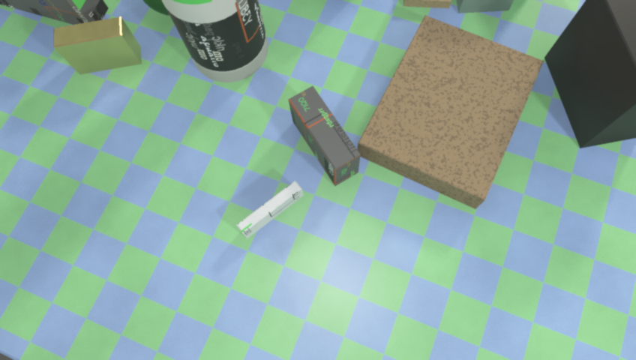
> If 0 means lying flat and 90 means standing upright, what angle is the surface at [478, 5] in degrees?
90
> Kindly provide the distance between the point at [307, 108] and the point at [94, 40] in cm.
16.6
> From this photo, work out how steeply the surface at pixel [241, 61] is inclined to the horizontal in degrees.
90
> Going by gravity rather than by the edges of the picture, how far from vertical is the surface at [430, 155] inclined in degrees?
90
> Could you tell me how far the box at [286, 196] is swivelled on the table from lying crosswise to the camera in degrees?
38
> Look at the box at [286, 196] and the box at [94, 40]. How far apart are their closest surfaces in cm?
16.2
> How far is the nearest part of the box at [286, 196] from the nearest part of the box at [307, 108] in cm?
2.3
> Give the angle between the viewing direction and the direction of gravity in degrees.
19
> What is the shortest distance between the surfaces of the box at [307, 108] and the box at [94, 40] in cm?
13.4
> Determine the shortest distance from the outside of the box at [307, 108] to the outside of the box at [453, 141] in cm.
0.6
